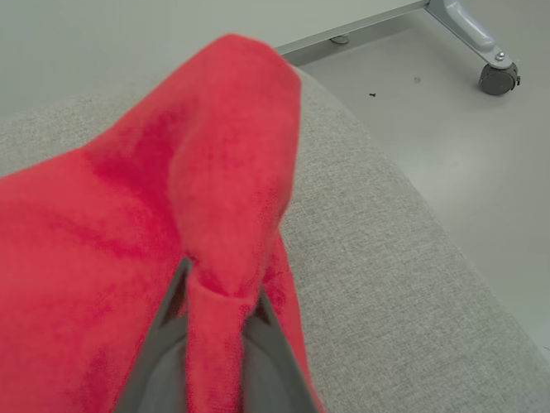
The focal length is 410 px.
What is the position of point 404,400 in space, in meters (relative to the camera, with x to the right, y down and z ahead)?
(0.052, 0.079, 0.171)

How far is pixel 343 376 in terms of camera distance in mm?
175

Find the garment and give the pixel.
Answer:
(1, 283)

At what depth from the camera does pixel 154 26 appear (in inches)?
22.84

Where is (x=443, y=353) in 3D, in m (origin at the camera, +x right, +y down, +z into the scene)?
(0.069, 0.062, 0.181)

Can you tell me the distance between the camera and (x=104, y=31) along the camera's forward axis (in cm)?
54.1

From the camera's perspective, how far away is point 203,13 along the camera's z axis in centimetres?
60.9

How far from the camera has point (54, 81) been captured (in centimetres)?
55.7

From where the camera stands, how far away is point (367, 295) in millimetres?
194

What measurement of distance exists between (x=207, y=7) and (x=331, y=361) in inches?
22.44

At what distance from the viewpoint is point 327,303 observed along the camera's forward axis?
0.629ft

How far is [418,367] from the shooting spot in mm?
177

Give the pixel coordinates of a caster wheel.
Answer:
[496, 77]
